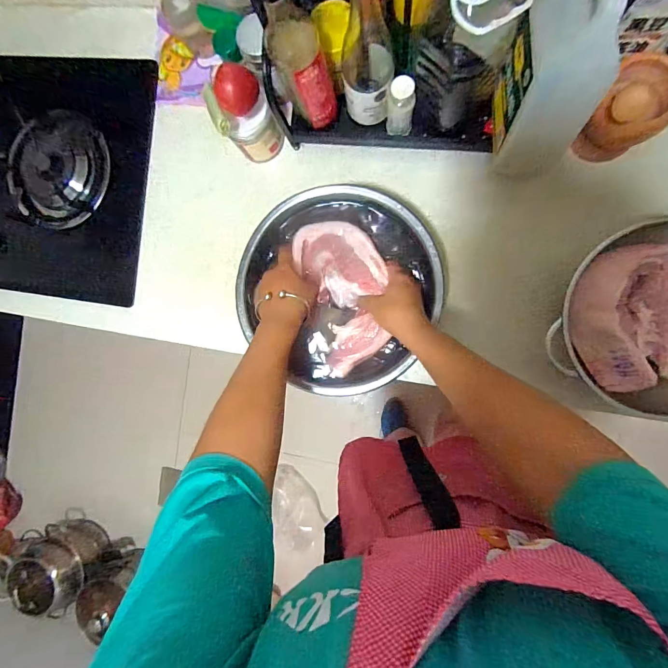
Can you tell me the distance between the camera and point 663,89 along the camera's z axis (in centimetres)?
46.7

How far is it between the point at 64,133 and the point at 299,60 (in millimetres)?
474

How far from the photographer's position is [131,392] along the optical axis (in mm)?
2114

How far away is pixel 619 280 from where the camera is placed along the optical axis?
48.4 centimetres

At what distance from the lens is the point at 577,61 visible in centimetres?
35.9

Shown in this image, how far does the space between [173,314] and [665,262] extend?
760 millimetres

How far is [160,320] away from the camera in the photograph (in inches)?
26.94

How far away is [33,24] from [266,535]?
1027 mm

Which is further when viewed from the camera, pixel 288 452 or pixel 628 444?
pixel 628 444

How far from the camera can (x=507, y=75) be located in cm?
46.6

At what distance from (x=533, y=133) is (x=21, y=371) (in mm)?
2075

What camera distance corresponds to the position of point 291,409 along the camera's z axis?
4.673 feet

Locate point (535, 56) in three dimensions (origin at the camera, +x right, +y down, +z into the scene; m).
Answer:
(0.210, -0.288, 0.390)

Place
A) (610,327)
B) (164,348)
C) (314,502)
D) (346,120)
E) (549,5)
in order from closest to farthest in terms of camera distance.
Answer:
1. (549,5)
2. (610,327)
3. (346,120)
4. (314,502)
5. (164,348)

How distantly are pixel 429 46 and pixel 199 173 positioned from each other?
406 millimetres

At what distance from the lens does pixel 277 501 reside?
1341 millimetres

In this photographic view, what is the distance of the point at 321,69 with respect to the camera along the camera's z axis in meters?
0.479

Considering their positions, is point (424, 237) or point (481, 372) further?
point (424, 237)

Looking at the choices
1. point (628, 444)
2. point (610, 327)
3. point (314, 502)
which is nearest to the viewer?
point (610, 327)

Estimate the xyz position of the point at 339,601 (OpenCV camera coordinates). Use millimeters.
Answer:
(3, 178, 249)

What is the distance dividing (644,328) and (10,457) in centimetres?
221.2

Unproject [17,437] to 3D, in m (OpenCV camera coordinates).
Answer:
(-1.399, 0.458, 1.658)

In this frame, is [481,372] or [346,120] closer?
[481,372]
